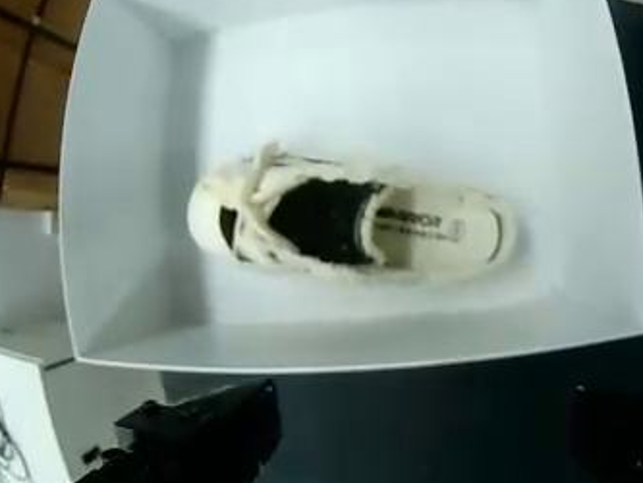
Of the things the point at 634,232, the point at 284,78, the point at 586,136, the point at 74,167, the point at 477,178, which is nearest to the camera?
the point at 634,232

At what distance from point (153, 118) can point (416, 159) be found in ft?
0.834

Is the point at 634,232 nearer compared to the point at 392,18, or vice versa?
the point at 634,232

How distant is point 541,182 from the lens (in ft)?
1.008

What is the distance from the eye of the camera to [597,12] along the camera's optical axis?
0.175m

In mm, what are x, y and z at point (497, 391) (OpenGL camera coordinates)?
(149, -134, -318)

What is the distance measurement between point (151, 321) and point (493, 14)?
0.425 meters

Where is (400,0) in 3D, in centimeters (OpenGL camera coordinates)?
(6.2, 22.4, -32.8)

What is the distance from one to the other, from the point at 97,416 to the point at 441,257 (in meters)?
0.602

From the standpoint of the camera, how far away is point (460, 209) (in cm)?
29.7

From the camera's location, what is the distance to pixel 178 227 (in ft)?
1.259

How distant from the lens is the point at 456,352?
206mm

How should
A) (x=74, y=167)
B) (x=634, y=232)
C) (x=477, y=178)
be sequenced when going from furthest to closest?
1. (x=477, y=178)
2. (x=74, y=167)
3. (x=634, y=232)

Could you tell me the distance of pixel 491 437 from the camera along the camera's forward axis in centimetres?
31.9

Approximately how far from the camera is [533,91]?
306 millimetres

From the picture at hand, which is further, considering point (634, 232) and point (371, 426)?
point (371, 426)

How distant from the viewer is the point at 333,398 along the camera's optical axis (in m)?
0.351

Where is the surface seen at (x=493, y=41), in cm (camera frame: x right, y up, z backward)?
(14.5, 18.3, -31.3)

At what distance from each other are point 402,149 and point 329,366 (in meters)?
0.200

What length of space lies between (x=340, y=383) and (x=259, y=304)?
0.101m

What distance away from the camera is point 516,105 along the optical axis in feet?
1.018

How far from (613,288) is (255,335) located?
25.8 cm
